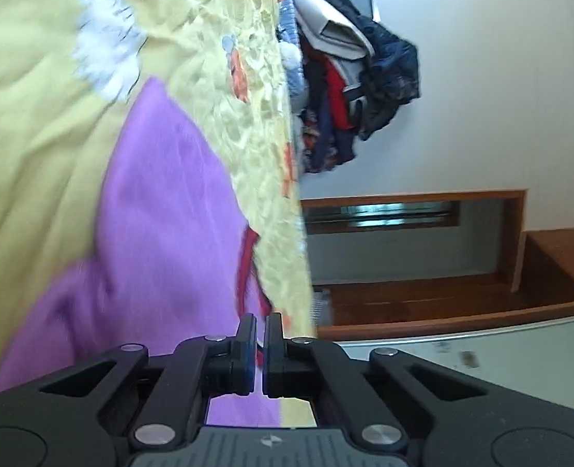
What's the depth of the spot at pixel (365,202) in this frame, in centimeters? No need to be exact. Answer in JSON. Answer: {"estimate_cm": 274}
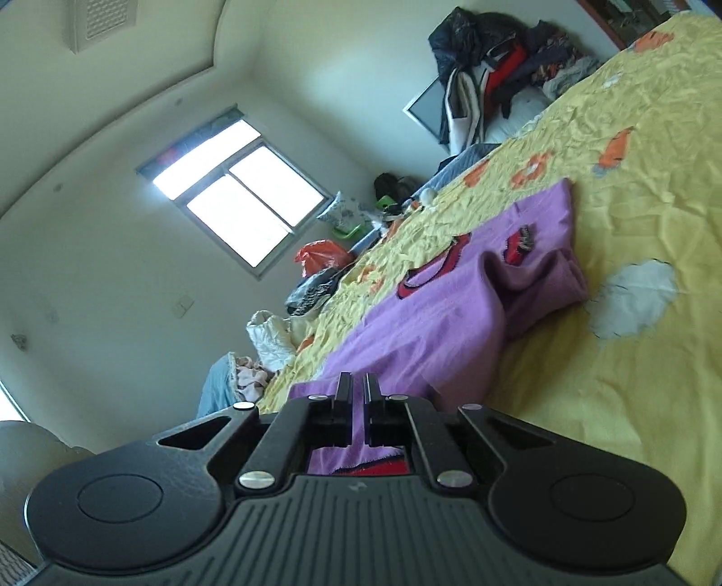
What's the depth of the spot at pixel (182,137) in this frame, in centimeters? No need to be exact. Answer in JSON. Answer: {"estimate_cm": 261}
